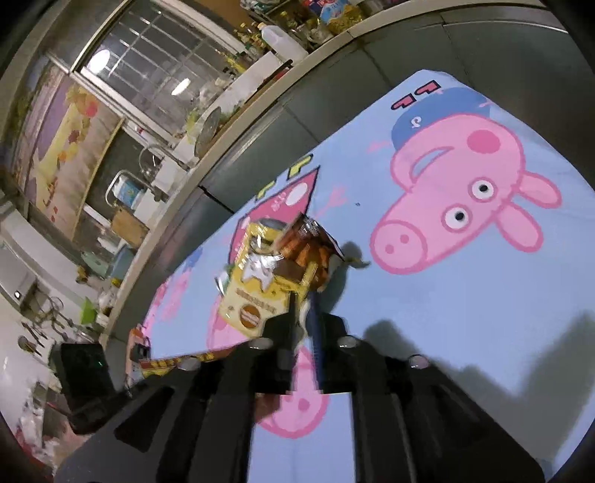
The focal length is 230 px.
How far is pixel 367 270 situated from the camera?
0.17 m

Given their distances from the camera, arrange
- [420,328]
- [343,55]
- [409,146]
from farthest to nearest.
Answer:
[343,55] > [409,146] > [420,328]

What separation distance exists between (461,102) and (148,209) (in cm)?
149.0

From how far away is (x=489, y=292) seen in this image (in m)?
0.10

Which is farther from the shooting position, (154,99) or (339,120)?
(154,99)

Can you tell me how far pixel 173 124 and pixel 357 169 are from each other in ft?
4.45

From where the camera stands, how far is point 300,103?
25.26 inches

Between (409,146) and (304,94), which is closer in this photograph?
(409,146)

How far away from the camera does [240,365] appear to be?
69 millimetres

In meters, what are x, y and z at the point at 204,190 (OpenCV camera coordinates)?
(-0.326, -0.178, 0.720)

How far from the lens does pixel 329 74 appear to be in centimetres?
60.4

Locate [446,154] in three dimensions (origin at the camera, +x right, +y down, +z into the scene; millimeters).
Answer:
(133, -80, 164)

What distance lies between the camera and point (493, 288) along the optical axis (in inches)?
3.82

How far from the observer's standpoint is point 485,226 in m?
0.12

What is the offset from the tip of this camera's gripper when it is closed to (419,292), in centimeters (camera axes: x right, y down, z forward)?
(7.8, -0.3, 0.5)

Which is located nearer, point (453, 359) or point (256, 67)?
point (453, 359)

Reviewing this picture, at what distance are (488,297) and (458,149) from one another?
0.438ft

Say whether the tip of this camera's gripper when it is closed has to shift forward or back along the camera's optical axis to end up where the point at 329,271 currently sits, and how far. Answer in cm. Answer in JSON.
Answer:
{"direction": "forward", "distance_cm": 4.6}

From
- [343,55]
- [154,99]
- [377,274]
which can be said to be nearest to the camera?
[377,274]

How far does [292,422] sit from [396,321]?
0.12 m

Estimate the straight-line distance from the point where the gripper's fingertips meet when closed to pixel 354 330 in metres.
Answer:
0.05

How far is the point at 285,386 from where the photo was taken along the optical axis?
7.3 cm

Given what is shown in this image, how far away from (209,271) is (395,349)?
380 mm

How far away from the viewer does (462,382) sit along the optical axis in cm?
8.5

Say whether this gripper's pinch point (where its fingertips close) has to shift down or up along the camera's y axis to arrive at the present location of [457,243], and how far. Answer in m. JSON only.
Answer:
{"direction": "up", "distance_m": 0.036}

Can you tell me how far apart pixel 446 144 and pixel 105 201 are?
70.24 inches

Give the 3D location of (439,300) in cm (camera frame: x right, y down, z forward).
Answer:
(8.8, 3.7, 12.2)
